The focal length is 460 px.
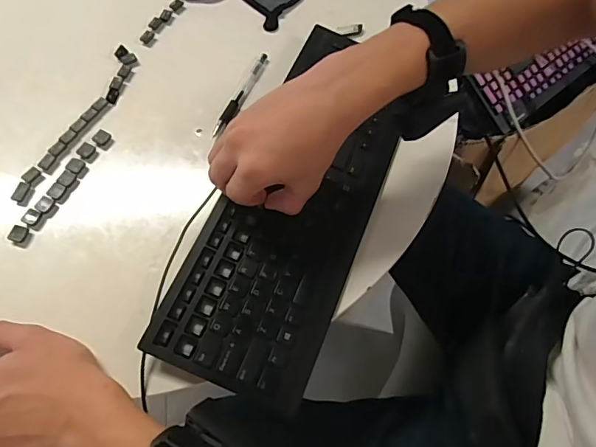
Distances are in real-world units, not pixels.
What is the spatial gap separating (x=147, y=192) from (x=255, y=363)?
0.211m

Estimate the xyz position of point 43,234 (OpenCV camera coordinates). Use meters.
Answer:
(-0.247, 0.010, 0.443)

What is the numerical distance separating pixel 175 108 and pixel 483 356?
0.462 metres

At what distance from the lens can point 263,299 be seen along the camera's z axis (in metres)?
0.415

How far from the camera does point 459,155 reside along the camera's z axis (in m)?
0.820

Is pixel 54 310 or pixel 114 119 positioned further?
pixel 114 119

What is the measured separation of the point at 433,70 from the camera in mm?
390

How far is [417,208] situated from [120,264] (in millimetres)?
306

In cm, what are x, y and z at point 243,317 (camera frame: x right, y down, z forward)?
(-4.9, 8.3, 40.6)

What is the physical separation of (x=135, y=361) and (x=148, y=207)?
6.04 inches

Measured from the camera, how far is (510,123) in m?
0.835

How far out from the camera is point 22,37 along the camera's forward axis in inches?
21.95

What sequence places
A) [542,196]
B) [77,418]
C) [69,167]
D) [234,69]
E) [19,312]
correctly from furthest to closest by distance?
[542,196] → [234,69] → [69,167] → [19,312] → [77,418]

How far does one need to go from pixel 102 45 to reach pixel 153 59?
70mm

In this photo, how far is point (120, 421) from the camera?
32.2 cm

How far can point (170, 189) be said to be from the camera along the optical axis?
0.475 m

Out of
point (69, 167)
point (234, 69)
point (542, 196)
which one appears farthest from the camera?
point (542, 196)

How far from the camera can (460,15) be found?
37.8 centimetres

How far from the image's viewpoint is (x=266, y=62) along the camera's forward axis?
1.822 ft

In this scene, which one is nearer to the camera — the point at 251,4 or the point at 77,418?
the point at 77,418

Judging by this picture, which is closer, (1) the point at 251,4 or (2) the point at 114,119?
(2) the point at 114,119

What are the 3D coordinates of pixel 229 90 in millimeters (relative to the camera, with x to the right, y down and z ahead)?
(-80, -156, 535)

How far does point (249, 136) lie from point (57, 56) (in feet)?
1.109
